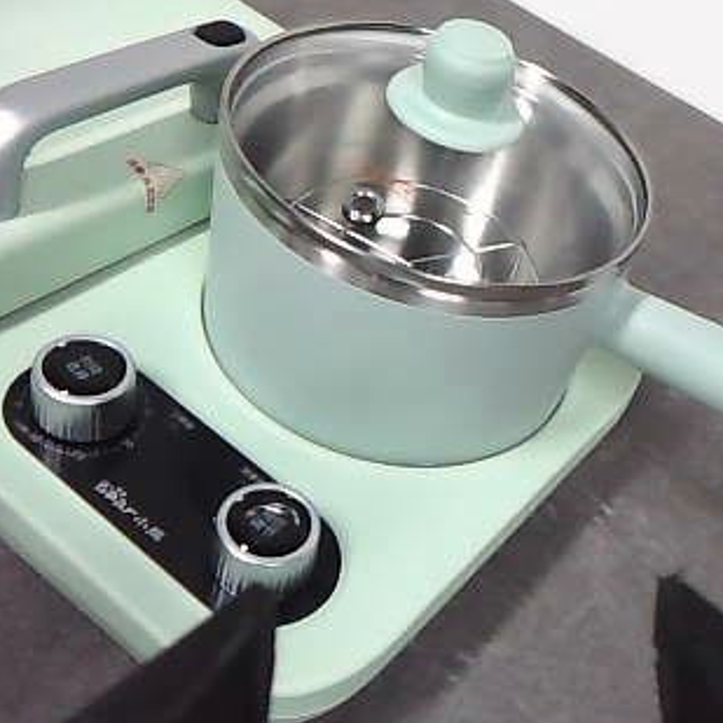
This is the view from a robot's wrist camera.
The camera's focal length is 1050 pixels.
Measured lengthwise in real life, which is shorter, the lid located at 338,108 or the knob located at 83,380?
Answer:
the knob
Going by the photo, to move the knob to where the lid is, would you go right or left?
Answer:
right
Going by the photo, to move the knob to where the pot located at 354,310 is, would you go right or left?
Answer:
right
To get to the lid, what vertical direction in the photo does the knob need to move in?
Answer:
up
In this photo, would you say the pot located at 354,310 is down or up from the lid?
Answer:
down
